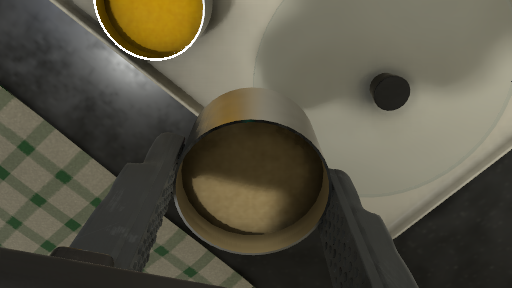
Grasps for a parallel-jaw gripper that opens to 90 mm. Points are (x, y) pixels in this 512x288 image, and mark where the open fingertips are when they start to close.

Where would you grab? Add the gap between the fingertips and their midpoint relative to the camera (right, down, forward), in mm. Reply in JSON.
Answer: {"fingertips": [[359, 110], [410, 61]], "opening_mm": 46, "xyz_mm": [89, -40, 250]}

